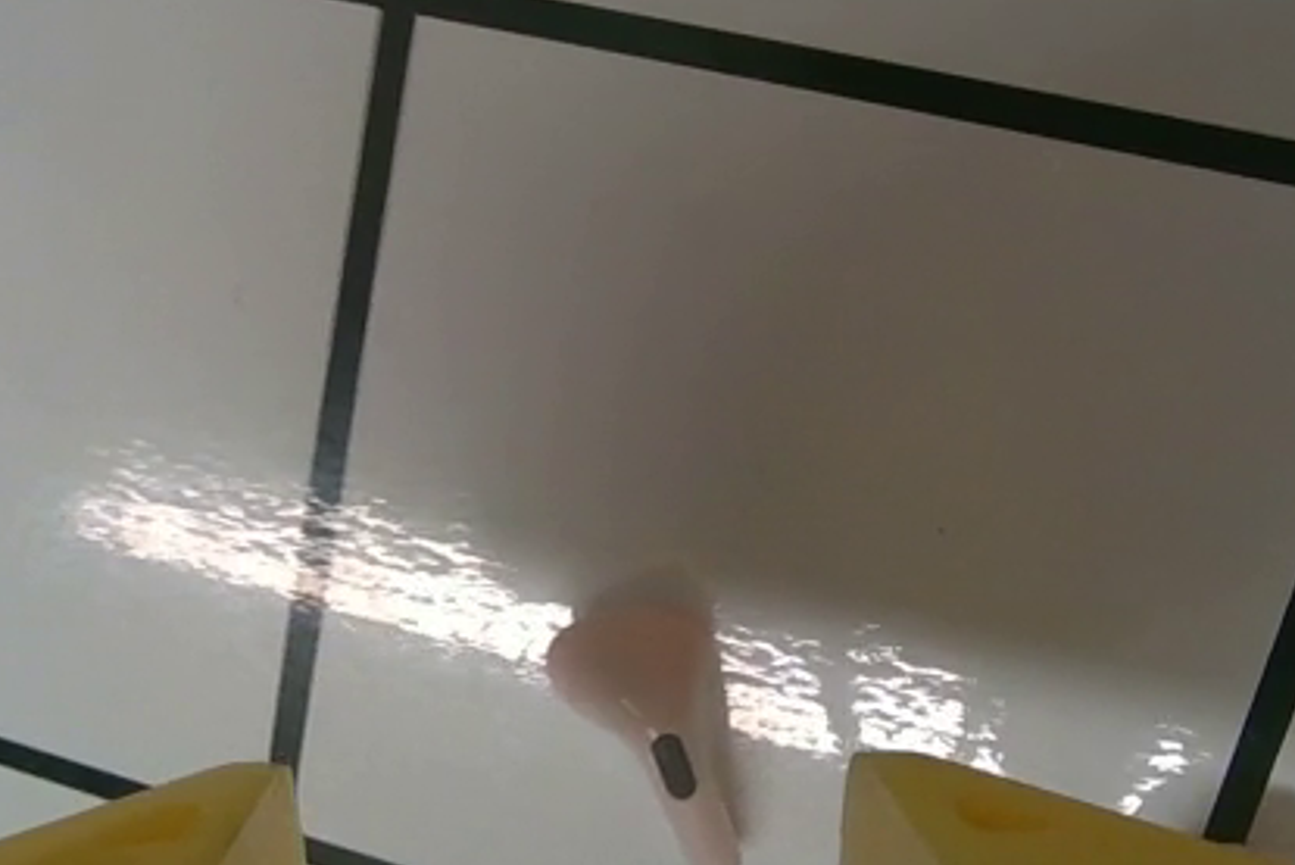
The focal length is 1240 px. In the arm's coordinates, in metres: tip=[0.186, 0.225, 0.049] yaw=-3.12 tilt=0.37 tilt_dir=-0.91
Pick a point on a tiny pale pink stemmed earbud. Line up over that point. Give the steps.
Tiny pale pink stemmed earbud: at (650, 716)
Going straight down, the gripper lands at: (651, 625)
Offset right in the picture ≈ 0.000 m
Offset up in the picture ≈ -0.010 m
Picture right, in the arm's axes = (cos(yaw), sin(yaw)) = (cos(-3.12), sin(-3.12)) = (-1.000, -0.022)
Picture up, in the arm's axes = (-sin(yaw), cos(yaw)) = (0.022, -1.000)
Move = offset right × picture right + offset up × picture up = 0.000 × (-1.000, -0.022) + (-0.010) × (0.022, -1.000) = (0.000, 0.010) m
Target = tip + move = (0.186, 0.225) + (0.000, 0.010) = (0.186, 0.235) m
Length of the move = √(0.000² + 0.010²) = 0.010 m
Lined up already (within 0.02 m)? 0.010 < 0.02, so yes
